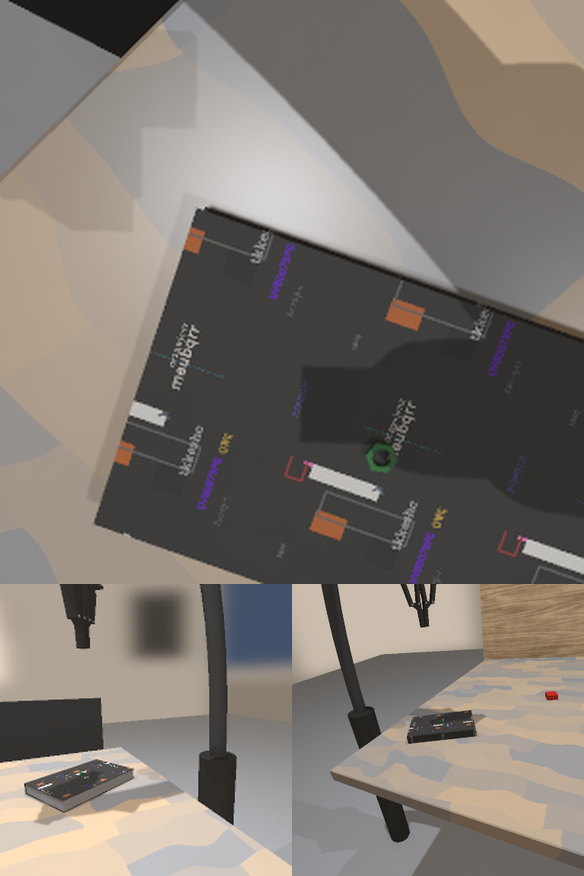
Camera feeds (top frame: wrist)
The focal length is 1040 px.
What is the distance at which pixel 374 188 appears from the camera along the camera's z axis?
1.214 ft

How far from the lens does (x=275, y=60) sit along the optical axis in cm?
36.8

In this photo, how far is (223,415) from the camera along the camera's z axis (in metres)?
0.361

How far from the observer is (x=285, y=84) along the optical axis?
36.8cm

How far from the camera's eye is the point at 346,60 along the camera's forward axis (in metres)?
0.366
